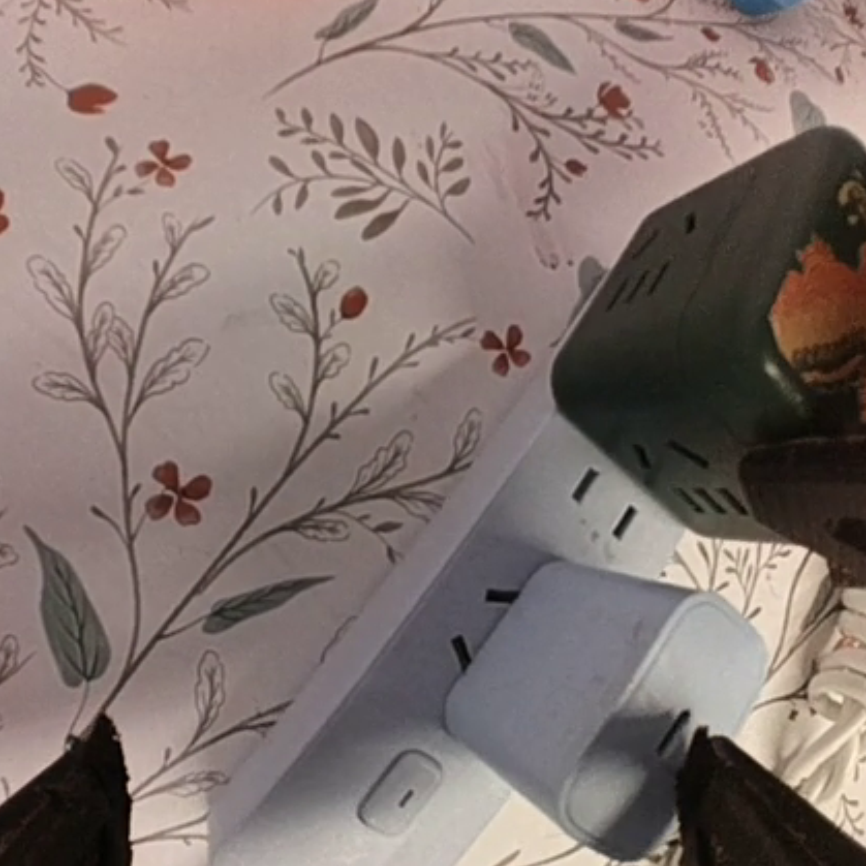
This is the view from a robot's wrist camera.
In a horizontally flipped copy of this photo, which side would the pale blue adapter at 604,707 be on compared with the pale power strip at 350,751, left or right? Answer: left
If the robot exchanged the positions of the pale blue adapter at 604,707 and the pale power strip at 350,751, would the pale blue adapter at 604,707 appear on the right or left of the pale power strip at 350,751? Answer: left
